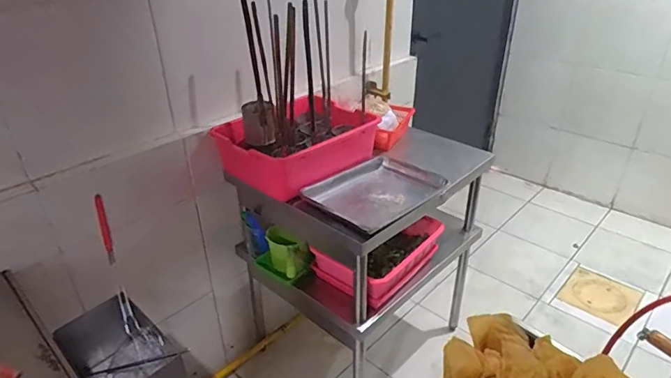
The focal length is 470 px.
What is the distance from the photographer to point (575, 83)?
2.414 meters

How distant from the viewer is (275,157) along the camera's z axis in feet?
3.946

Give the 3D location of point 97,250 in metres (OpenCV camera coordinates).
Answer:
(-0.672, 0.172, 1.314)

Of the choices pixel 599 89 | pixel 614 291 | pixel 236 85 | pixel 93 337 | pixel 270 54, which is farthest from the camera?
pixel 599 89

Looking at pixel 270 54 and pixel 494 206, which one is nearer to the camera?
pixel 270 54

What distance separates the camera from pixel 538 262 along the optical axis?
7.289 ft

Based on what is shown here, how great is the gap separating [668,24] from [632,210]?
0.952 meters

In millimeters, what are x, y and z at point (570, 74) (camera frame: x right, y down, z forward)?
(1205, -589, 2391)

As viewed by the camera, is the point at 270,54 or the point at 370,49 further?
the point at 370,49

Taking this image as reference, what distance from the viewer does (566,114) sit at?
2517mm

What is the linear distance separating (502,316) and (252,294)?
1120 mm

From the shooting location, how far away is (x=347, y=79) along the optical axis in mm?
1647

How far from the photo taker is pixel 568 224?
2462 millimetres

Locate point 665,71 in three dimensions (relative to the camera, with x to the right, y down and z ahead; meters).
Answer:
(1.562, -0.556, 2.202)

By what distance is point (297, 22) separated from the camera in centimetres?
118.5

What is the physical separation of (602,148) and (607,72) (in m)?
0.406

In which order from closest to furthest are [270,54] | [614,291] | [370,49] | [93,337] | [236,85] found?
1. [93,337]
2. [270,54]
3. [236,85]
4. [370,49]
5. [614,291]

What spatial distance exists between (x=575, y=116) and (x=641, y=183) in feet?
1.552

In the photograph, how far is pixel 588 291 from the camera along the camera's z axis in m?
2.043

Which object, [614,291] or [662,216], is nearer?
[614,291]

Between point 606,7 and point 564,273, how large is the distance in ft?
4.164

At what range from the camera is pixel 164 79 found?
1.335 meters

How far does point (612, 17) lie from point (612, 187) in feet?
2.890
